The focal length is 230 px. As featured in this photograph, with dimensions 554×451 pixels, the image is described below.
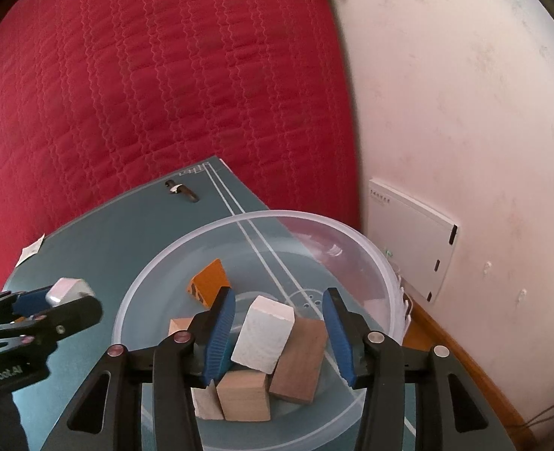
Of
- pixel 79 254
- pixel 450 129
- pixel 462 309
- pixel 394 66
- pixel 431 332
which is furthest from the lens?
pixel 431 332

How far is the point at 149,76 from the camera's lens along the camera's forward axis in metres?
0.457

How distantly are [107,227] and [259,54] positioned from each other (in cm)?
59.6

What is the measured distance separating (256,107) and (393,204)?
1.798 ft

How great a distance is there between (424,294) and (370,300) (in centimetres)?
73.5

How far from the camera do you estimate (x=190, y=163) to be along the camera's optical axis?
2.005 ft

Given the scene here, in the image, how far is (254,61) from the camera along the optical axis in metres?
0.542

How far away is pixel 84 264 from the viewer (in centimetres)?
29.3

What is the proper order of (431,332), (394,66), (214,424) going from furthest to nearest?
1. (431,332)
2. (394,66)
3. (214,424)

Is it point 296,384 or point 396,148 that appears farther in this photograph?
point 396,148

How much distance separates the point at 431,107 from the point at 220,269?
0.624 m

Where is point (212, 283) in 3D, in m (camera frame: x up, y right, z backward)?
(-0.048, -0.053, -0.183)

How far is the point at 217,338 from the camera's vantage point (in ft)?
0.273

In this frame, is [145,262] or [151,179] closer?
[145,262]

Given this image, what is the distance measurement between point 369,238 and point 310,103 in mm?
599

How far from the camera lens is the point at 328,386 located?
0.123 m

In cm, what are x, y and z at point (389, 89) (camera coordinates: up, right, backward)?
(41.0, 33.7, -55.2)

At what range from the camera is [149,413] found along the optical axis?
0.289 feet

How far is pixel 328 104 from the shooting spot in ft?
2.234

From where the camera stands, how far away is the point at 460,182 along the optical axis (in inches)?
18.03

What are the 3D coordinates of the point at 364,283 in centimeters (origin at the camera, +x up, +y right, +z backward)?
(-4.6, 7.0, -17.4)

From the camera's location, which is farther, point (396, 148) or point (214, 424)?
point (396, 148)

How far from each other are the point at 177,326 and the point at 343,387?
12.9 cm
